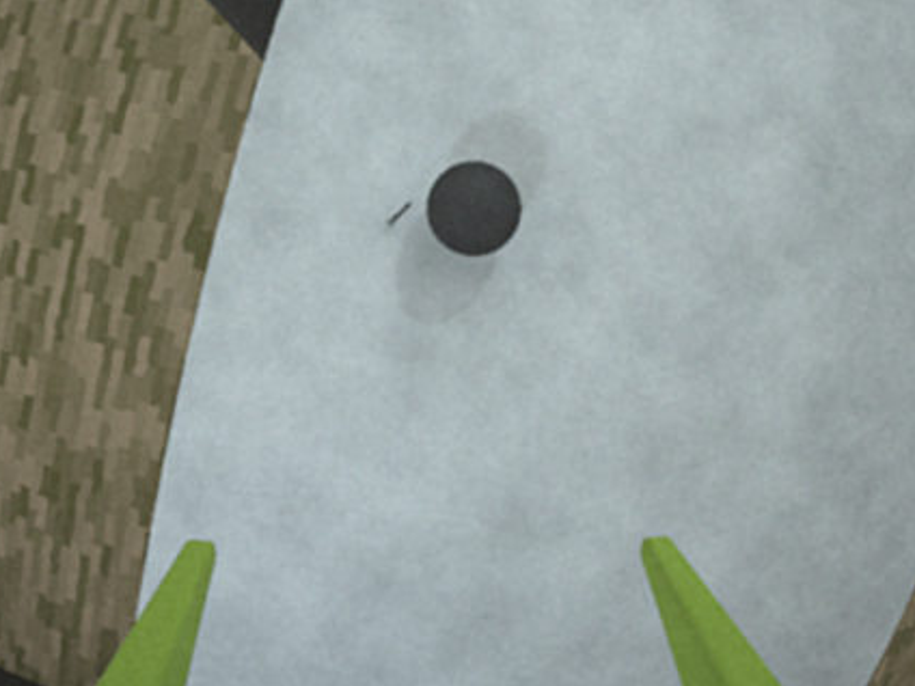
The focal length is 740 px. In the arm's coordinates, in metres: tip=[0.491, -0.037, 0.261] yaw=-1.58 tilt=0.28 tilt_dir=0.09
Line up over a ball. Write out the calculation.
Ball: at (473, 208)
Going straight down, the gripper lands at: (421, 335)
Offset right in the picture ≈ 0.027 m
Offset up in the picture ≈ 0.079 m
Picture right, in the arm's axes = (cos(yaw), sin(yaw)) = (cos(-1.58), sin(-1.58)) = (-0.009, -1.000)
Picture up, in the arm's axes = (-sin(yaw), cos(yaw)) = (1.000, -0.009)
Move = offset right × picture right + offset up × picture up = 0.027 × (-0.009, -1.000) + 0.079 × (1.000, -0.009) = (0.079, -0.028) m
New position = tip + move = (0.491, -0.037) + (0.079, -0.028) = (0.570, -0.065) m
Distance to move = √(0.079² + (-0.028)²) = 0.084 m
Already lined up (within 0.02 m)? 0.084 ≥ 0.02, so no
